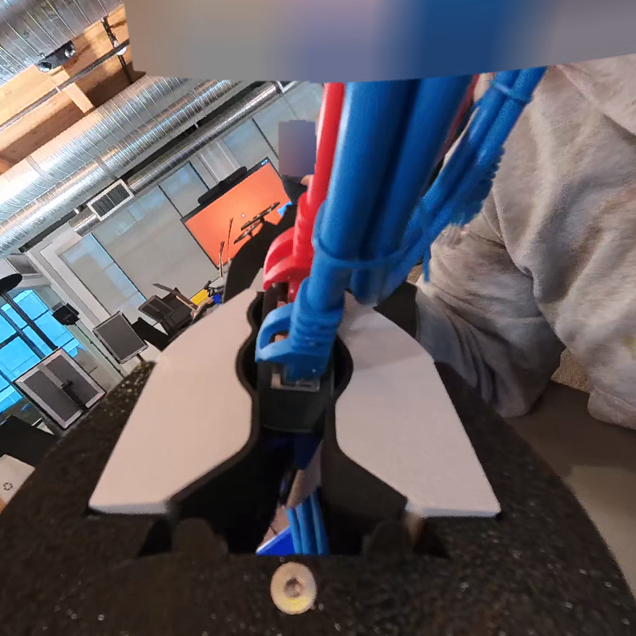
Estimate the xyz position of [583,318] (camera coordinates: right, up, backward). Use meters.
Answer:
(0.173, -0.001, -0.267)

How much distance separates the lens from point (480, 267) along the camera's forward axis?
340mm

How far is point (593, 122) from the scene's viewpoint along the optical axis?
22.4 cm

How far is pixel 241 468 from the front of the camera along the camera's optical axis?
0.225 feet

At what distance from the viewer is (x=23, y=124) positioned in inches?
157.87

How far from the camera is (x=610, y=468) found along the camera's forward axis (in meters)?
0.297

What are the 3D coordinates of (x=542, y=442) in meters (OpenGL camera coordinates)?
(0.192, -0.109, -0.347)

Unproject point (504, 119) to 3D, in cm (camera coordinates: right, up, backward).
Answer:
(4.0, 4.3, -8.7)

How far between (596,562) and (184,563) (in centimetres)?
5.9

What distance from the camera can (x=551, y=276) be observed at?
0.279 m

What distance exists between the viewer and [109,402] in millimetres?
78

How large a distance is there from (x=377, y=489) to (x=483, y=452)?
22 millimetres

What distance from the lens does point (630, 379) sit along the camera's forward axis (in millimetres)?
256

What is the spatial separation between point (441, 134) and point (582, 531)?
0.065 meters

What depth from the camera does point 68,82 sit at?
3.209 metres

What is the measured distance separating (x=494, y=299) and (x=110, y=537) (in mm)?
346
